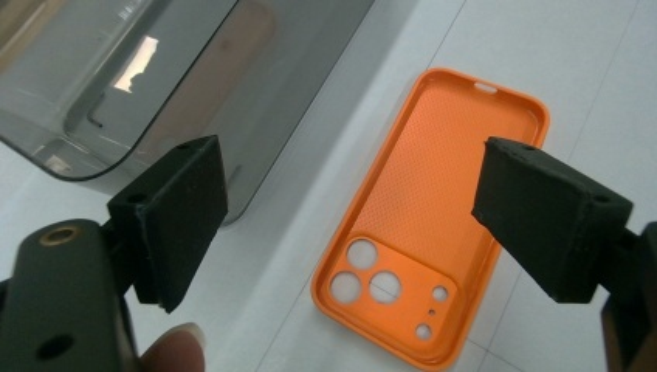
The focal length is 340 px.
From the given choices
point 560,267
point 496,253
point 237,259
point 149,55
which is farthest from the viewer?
point 149,55

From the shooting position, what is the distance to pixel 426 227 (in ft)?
0.58

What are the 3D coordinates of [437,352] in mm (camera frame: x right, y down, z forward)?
(52, 79, 159)

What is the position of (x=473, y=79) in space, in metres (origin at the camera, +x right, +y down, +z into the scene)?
(0.083, -0.061, 0.192)

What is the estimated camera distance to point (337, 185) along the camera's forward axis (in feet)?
0.64

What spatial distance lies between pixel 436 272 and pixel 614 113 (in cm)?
13.3

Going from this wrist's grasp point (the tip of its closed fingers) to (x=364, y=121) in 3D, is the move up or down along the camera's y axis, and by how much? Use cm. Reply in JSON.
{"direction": "up", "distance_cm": 3.4}

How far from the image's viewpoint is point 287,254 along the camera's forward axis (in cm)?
18.7

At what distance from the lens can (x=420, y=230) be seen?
0.18 meters

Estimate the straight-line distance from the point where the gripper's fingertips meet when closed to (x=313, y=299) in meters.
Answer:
0.08

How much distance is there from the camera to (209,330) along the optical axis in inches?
7.07

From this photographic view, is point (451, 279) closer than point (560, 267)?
No

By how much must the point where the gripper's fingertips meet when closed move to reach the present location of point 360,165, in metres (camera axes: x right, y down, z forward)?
(0.014, -0.008, 0.089)

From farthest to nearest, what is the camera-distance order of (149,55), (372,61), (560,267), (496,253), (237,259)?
(149,55) → (372,61) → (237,259) → (496,253) → (560,267)

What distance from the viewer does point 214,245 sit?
19.5 cm

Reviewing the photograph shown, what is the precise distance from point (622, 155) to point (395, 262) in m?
0.13

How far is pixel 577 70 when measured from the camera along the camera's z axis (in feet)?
0.64

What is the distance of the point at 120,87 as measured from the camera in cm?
24.2

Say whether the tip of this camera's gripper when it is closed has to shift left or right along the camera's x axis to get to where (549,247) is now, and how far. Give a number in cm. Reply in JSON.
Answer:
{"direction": "right", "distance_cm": 4.7}

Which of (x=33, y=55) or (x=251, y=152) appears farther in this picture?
(x=33, y=55)

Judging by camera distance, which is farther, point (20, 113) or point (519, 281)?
point (20, 113)

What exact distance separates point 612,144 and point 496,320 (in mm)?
114

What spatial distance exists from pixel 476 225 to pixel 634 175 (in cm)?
8.5

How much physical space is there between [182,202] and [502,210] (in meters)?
0.09

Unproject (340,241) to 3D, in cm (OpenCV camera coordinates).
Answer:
(0.6, 2.9, 17.6)

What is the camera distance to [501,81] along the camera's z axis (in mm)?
199

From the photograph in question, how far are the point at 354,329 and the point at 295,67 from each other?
0.534ft
